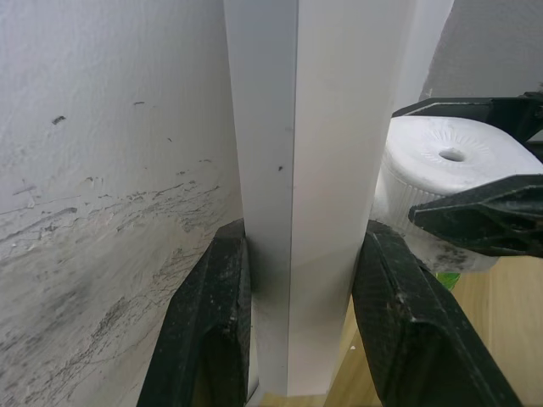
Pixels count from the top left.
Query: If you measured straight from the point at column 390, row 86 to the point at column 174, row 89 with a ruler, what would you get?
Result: approx. 81 mm
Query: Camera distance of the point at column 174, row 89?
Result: approx. 117 mm
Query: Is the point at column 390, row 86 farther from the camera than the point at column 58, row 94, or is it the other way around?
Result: the point at column 58, row 94
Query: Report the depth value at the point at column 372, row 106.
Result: approx. 63 mm
